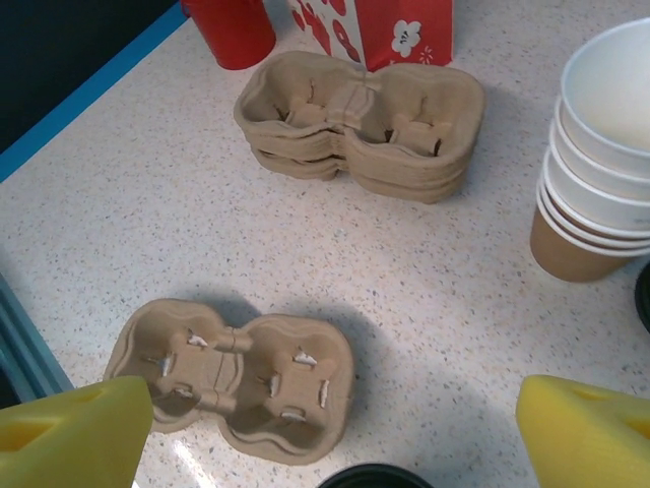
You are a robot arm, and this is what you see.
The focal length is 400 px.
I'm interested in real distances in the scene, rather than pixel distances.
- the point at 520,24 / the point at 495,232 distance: 27.6 cm
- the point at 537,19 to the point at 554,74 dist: 8.9 cm
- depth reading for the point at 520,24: 45.9 cm
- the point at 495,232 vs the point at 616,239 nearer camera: the point at 616,239
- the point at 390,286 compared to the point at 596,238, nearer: the point at 596,238
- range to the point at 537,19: 45.6 cm
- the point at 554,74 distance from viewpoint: 41.7 cm
